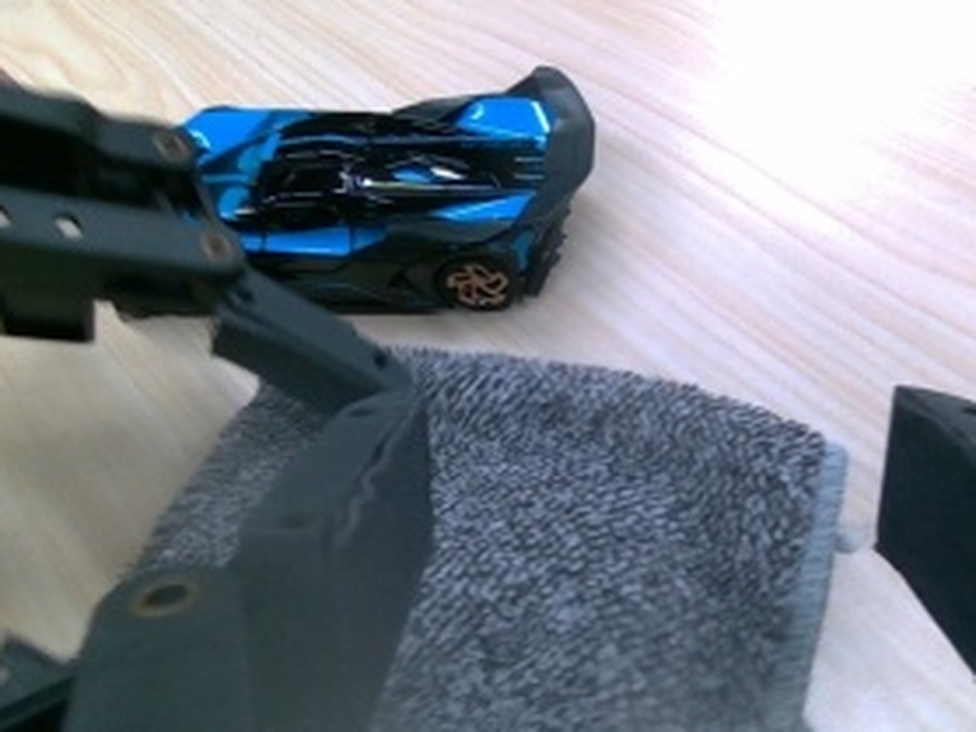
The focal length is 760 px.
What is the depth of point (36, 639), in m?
0.172
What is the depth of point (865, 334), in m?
0.205
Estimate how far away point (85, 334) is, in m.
0.147
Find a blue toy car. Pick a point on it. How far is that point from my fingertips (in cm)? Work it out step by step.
Where the fingertips would meet: pixel (650, 436), depth: about 11.2 cm
Blue toy car: pixel (411, 197), depth: about 20.3 cm
Forward = object depth - fingertip depth = 20.3 - 11.2 = 9.1 cm
Right of the fingertips: about -5.7 cm
Down from the fingertips: about -5.8 cm
Straight-line distance = sqrt(forward^2 + right^2 + down^2) = sqrt(9.1^2 + (-5.7)^2 + (-5.8)^2) = 12.2 cm
